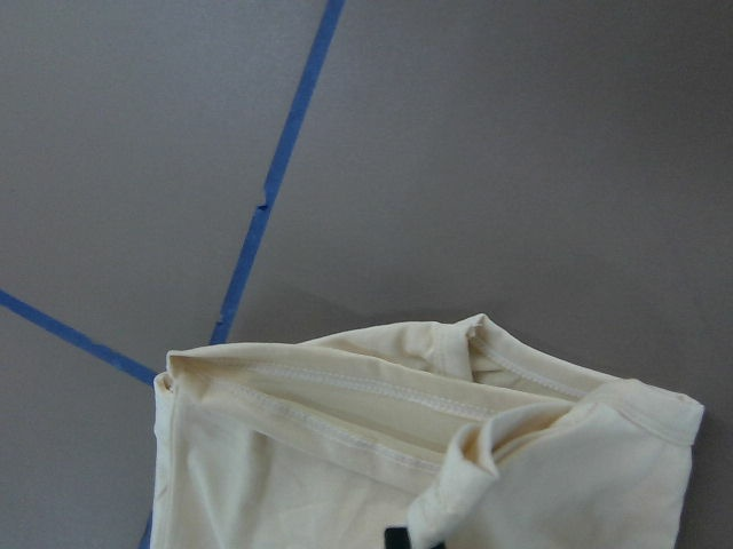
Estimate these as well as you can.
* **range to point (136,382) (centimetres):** 33.3
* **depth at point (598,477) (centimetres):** 22.2
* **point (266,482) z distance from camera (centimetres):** 27.8
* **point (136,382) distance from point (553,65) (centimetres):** 30.1
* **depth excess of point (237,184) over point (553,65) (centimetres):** 4.8
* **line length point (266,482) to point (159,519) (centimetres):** 7.2
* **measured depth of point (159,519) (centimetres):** 29.7
